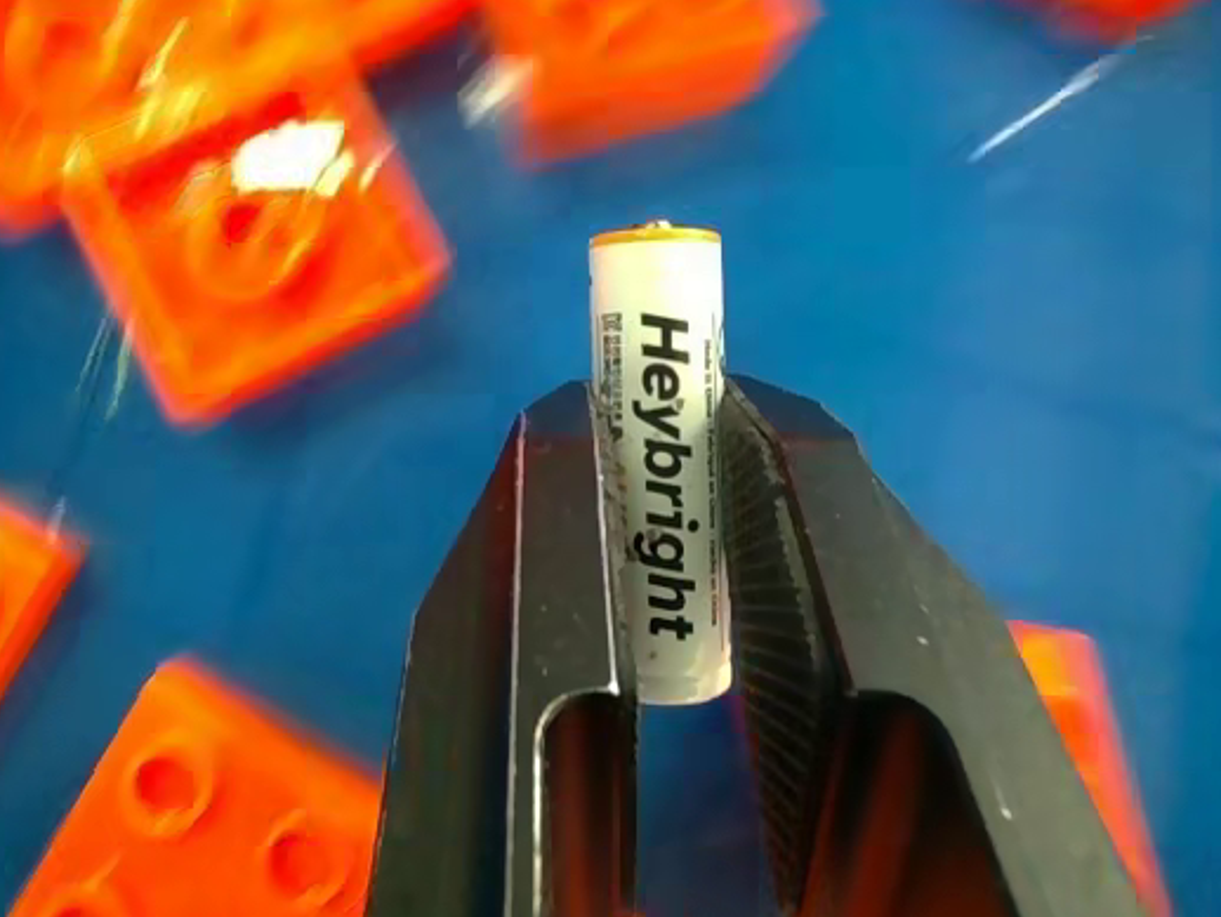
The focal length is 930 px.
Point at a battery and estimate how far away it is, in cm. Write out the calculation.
Position in the image: (656, 274)
Edges: (655, 222), (667, 703)
Apparent size = √((667 - 655)² + (703 - 222)²) = 481 px
Real size ≈ 4.8 cm
Distance = focal length · real size / apparent size = 930 · 4.8 / 481 = 9.3 cm
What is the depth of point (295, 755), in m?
0.105
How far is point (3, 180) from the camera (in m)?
0.115
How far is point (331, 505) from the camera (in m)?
0.122
